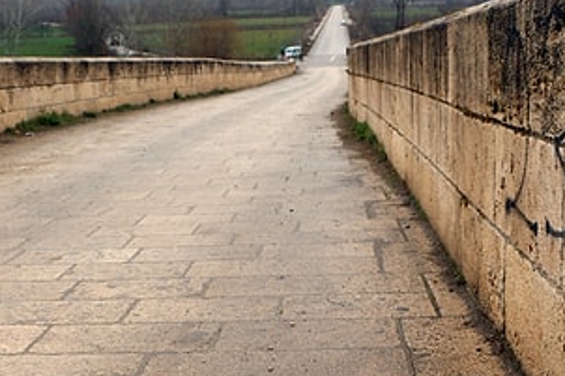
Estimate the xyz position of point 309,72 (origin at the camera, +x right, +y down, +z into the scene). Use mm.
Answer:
(1843, -7802, 59856)

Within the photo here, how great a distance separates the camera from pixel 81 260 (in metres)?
5.47

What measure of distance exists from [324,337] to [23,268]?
220 cm

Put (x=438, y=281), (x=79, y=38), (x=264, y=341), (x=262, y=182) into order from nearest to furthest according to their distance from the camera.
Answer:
(x=264, y=341) < (x=438, y=281) < (x=262, y=182) < (x=79, y=38)

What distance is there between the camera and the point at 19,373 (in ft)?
11.6

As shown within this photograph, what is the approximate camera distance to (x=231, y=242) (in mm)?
5955

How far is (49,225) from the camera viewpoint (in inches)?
259

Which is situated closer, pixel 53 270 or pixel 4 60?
pixel 53 270

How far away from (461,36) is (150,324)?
7.36 feet

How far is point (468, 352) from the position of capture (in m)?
3.65

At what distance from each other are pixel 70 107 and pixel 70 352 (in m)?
12.5

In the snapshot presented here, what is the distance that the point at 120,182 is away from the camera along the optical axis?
882 centimetres

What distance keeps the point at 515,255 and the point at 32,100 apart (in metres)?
11.7

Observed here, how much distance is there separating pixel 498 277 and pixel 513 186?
49 cm

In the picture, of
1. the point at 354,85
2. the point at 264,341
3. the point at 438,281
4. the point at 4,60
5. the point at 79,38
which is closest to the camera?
the point at 264,341

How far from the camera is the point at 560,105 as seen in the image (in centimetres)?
284

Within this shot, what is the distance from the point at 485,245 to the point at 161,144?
8.91 m

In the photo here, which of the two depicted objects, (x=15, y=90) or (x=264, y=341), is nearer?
(x=264, y=341)

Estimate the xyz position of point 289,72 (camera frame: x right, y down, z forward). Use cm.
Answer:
(41, -704, 5405)

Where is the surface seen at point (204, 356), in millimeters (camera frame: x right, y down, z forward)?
(-323, 702, 3705)

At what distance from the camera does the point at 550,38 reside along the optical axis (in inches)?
118

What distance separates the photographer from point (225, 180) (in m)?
8.90
